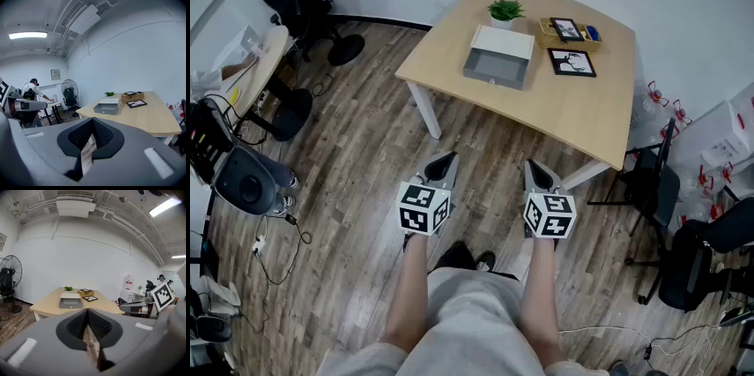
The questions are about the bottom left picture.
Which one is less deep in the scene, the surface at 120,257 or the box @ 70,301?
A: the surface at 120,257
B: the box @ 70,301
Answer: B: the box @ 70,301
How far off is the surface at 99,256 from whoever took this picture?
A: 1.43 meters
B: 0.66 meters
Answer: A: 1.43 meters
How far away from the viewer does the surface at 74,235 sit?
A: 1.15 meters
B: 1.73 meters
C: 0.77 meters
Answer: A: 1.15 meters
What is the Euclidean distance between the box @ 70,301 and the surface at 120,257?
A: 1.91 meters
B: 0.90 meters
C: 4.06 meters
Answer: A: 1.91 meters
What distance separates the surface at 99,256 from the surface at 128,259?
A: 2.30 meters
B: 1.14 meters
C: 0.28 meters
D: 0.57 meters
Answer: B: 1.14 meters
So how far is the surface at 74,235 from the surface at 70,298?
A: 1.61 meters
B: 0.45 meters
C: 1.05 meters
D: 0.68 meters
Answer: A: 1.61 meters
